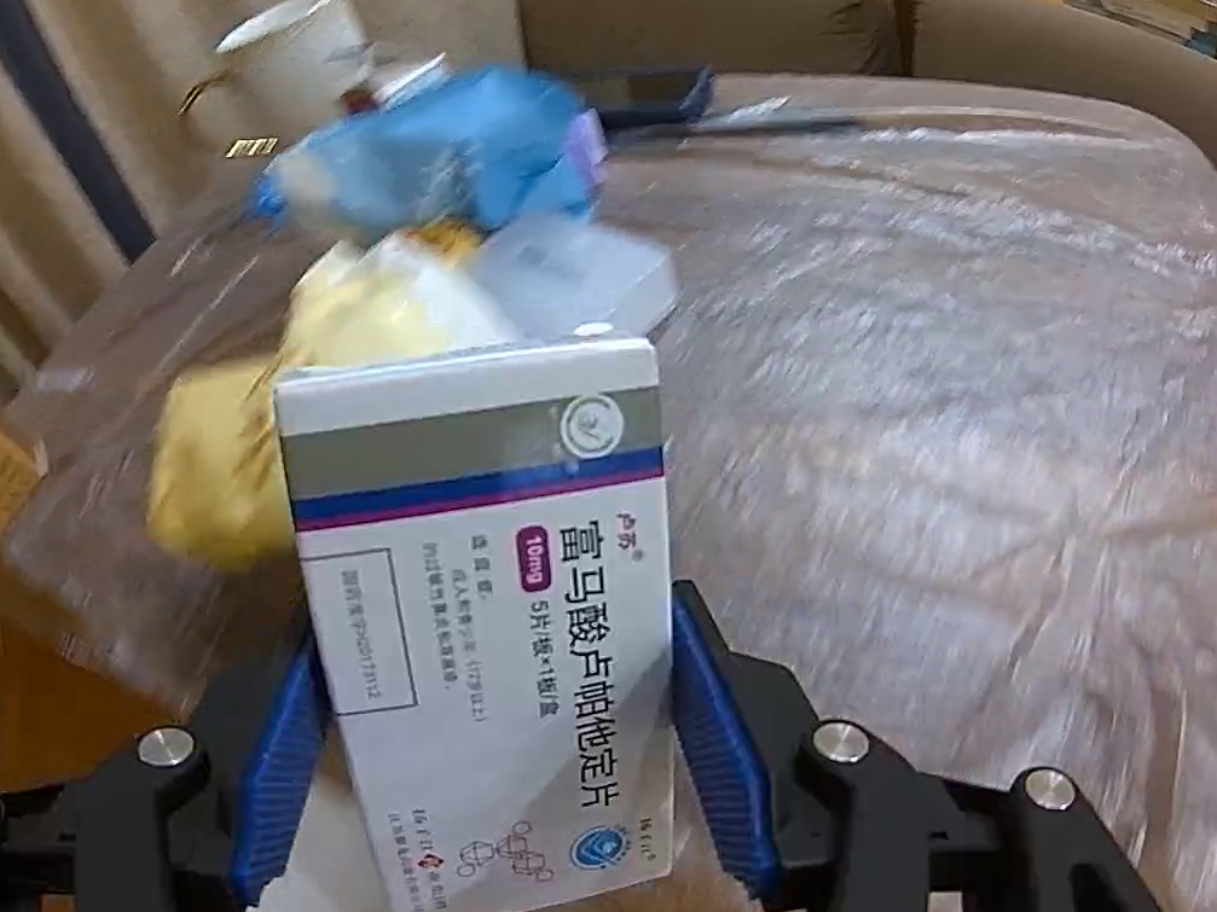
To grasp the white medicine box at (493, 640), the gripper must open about 5.0 centimetres.
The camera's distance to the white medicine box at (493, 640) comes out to 9.8 centimetres.
